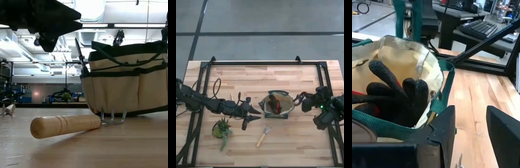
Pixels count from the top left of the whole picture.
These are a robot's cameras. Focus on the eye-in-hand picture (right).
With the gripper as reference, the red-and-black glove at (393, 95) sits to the left.
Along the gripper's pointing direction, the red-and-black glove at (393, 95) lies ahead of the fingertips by 3.0in.
